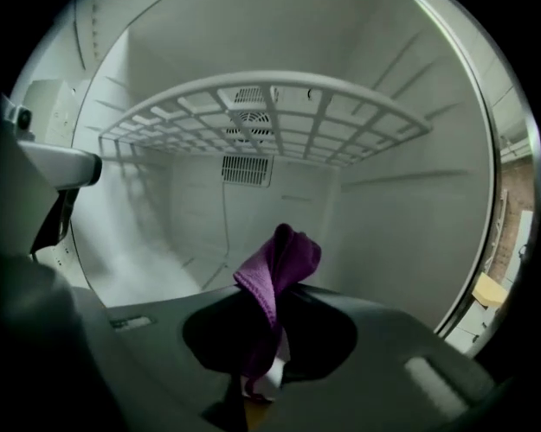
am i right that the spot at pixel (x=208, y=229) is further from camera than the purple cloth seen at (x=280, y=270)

yes

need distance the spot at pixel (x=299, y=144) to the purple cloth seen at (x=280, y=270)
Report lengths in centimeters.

approx. 13.8 cm

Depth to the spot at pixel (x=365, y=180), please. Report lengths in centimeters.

approx. 12.9 cm

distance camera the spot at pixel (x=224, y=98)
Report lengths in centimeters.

approx. 7.5 cm

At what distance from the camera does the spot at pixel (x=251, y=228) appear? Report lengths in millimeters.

approx. 241 mm

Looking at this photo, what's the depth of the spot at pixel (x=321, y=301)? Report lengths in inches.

approx. 2.5 in

